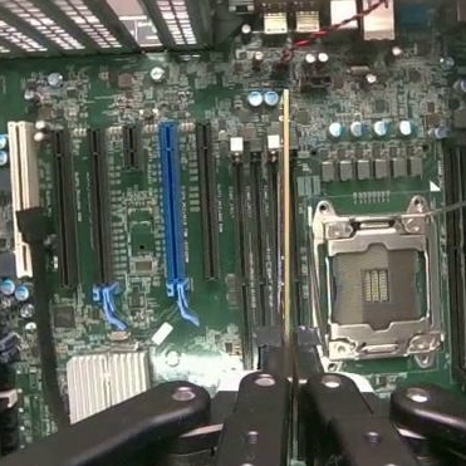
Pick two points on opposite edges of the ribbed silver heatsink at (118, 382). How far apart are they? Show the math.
True size: about 4.7 cm
Edges: (67, 389), (151, 378)
Apparent size = sqrt((151 - 67)^2 + (389 - 378)^2) = 85 px
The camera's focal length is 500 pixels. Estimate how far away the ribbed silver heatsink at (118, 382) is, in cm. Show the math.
Depth = focal length * true size / apparent size = 500 * 4.7 / 85 = 27.6 cm
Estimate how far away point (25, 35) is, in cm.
24.2
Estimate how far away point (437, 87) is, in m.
0.294
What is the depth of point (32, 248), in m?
0.266
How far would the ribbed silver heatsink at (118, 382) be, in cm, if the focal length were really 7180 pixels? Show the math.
Depth = focal length * true size / apparent size = 7180 * 4.7 / 85 = 397.0 cm
